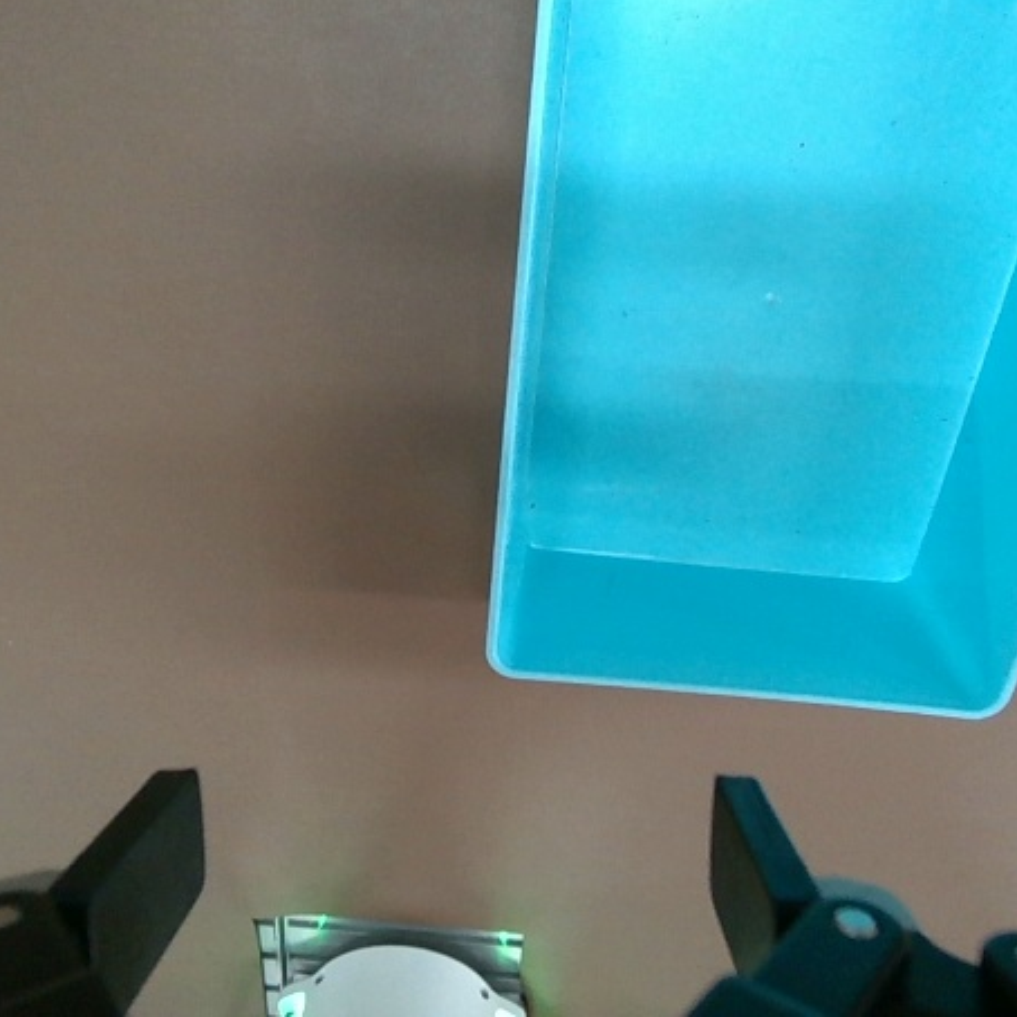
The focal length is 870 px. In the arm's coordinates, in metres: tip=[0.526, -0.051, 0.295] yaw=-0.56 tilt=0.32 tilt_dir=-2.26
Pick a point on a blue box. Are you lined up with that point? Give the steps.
Blue box: at (872, 204)
Going straight down, the gripper lands at: (509, 433)
Error right in the picture ≈ 0.162 m
Error up in the picture ≈ 0.072 m
Picture right, in the arm's axes = (cos(yaw), sin(yaw)) = (cos(-0.56), sin(-0.56)) = (0.847, -0.531)
Picture up, in the arm's axes = (-sin(yaw), cos(yaw)) = (0.531, 0.847)
Move = error right · picture right + error up · picture up = 0.162 · (0.847, -0.531) + 0.072 · (0.531, 0.847) = (0.175, -0.025) m
Goal = tip + move = (0.526, -0.051) + (0.175, -0.025) = (0.701, -0.076) m
Distance to move = √(0.175² + (-0.025)²) = 0.177 m
Lined up (within 0.02 m)? 0.177 ≥ 0.02, so no
